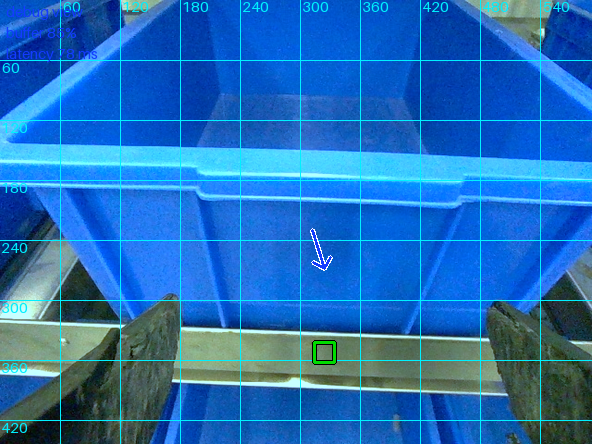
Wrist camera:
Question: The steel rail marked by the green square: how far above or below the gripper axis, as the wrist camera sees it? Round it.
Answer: 6 inches down.

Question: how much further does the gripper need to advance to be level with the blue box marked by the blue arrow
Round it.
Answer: 4 inches.

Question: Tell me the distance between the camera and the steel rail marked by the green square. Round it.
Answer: 10 inches.

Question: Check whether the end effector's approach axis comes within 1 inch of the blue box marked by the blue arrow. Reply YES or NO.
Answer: NO.

